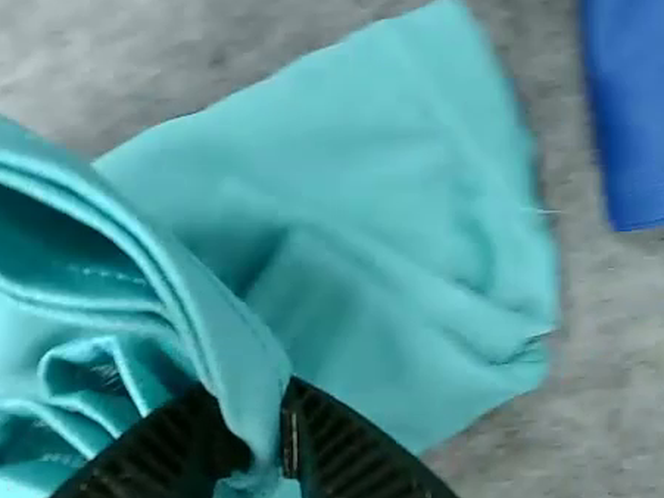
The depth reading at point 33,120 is 0.21 metres.
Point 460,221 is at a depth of 0.21 metres.
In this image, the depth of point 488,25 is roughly 0.22 metres.
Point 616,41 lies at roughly 0.22 metres from the camera.
